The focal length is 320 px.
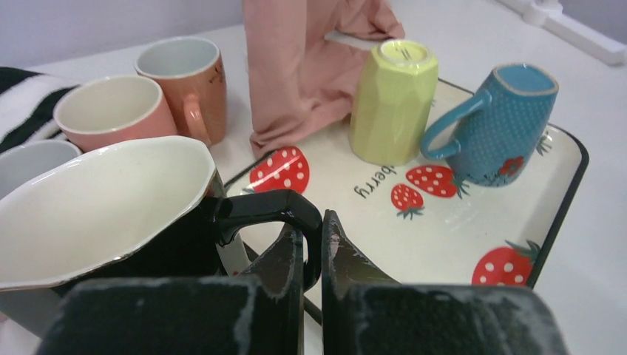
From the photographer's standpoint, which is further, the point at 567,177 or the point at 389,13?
the point at 389,13

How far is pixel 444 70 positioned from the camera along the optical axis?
0.483 metres

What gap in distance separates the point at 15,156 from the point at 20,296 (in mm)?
216

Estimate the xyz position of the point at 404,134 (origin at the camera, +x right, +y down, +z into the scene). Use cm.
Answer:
(8.6, -4.4, 31.9)

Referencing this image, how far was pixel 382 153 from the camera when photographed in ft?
1.113

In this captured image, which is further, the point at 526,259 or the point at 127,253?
the point at 526,259

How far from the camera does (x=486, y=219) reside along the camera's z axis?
0.306 metres

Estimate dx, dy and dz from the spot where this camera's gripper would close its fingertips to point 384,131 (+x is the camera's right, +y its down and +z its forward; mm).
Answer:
(68, -65, 168)

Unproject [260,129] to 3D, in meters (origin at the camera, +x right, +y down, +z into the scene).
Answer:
(-0.060, -0.051, 0.333)

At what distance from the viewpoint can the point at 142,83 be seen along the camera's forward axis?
11.19 inches

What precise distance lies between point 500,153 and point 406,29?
371 millimetres

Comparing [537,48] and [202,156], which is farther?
[537,48]

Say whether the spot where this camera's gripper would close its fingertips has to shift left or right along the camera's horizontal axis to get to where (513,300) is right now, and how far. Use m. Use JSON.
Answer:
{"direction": "right", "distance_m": 0.022}

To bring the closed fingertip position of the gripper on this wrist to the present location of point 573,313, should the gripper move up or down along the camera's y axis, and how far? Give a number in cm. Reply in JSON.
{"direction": "down", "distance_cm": 8.9}

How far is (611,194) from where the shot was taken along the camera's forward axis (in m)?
0.328

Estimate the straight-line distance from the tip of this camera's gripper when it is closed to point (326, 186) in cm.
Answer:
18.4

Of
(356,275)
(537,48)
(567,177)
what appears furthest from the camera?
(537,48)

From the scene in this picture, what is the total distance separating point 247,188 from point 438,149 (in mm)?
203

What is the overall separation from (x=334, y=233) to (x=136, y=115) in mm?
264

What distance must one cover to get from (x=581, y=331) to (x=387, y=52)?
276 millimetres

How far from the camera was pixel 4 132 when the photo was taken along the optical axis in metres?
0.311

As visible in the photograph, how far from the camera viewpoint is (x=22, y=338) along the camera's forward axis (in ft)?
0.779

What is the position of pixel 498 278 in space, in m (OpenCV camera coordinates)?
(0.151, 0.084, 0.266)

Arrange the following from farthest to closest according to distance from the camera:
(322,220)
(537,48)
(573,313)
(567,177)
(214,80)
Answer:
(537,48) → (567,177) → (214,80) → (573,313) → (322,220)

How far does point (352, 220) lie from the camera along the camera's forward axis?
30.5cm

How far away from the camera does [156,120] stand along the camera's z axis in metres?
0.261

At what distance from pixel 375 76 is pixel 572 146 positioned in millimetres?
255
